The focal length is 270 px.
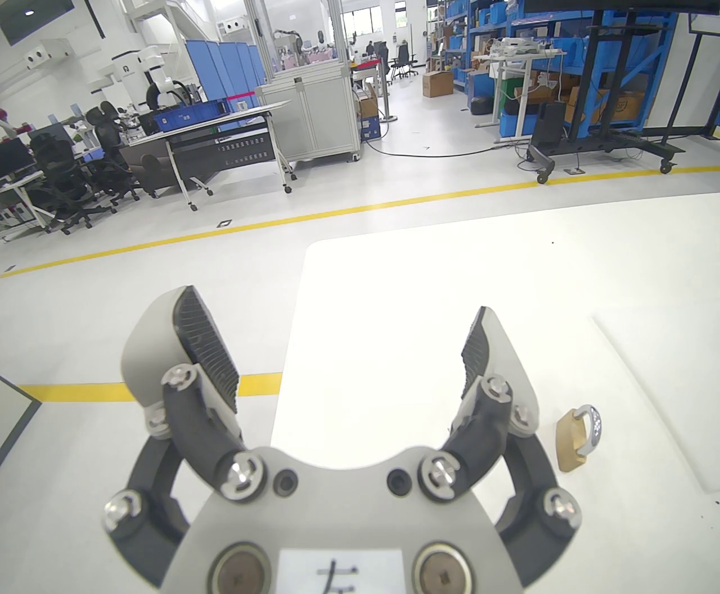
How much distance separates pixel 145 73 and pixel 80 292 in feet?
7.844

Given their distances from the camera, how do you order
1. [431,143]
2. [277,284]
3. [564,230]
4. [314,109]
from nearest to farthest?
1. [564,230]
2. [277,284]
3. [314,109]
4. [431,143]

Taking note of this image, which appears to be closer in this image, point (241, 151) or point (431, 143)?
point (241, 151)

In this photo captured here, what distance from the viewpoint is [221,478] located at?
0.061 meters

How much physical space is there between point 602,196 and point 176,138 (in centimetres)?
341.7

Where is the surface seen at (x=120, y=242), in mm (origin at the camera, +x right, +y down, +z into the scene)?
(-2122, -500, 2384)

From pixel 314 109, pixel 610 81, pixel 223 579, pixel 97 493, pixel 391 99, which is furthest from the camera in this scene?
pixel 391 99

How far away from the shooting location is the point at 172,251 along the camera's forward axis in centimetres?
203.7

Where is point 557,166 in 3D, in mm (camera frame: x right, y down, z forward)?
(1647, -1035, 2036)

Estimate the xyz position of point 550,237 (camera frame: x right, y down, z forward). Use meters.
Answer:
(0.325, -0.097, 0.423)

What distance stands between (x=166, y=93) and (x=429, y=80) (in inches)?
163.48

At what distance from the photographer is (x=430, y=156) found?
2.622 metres

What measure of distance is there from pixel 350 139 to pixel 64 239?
331.7 centimetres

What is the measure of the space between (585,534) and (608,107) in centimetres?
290.5

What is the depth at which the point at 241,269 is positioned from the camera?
170.2 cm

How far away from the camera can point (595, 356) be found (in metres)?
0.277

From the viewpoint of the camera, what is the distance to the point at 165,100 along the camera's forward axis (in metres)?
2.690

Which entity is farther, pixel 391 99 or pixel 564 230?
pixel 391 99

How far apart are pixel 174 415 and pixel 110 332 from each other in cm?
193.4

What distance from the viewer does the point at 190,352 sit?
0.300ft

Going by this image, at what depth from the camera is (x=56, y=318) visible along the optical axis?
167.3 cm

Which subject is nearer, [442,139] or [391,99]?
[442,139]

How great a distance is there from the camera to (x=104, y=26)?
278.4 cm
